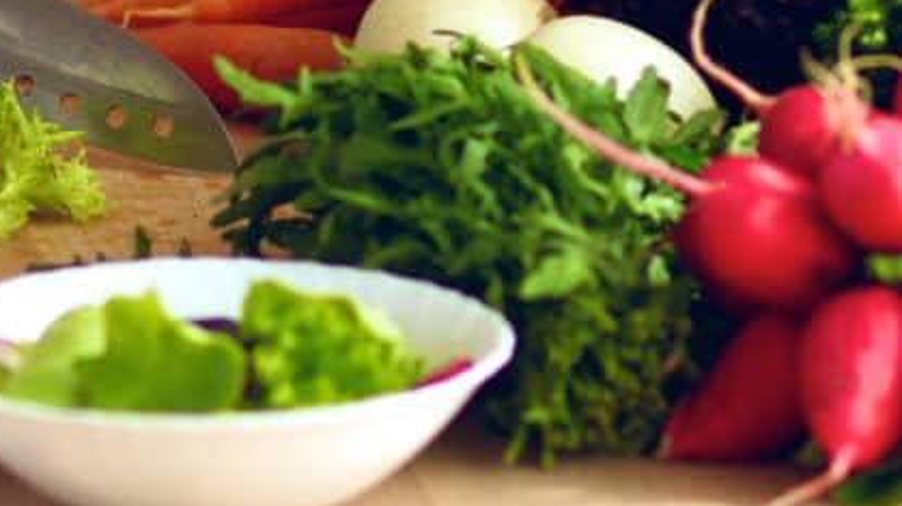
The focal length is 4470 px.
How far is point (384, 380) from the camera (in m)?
1.152
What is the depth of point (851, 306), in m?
1.176
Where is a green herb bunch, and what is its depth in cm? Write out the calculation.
Location: (491, 222)
Opposite edges: (227, 72), (689, 362)
Size in the image = √((689 - 227)² + (362 - 72)²) = 545 px
Physical size ≈ 14.8 cm
Depth = focal length × physical size / size in the image = 4470 × 14.8 / 545 = 121.4 cm
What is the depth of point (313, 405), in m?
1.143
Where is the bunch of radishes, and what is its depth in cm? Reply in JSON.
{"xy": [823, 231], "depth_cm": 119.1}
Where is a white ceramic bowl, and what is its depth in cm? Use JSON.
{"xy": [201, 444], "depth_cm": 112.5}
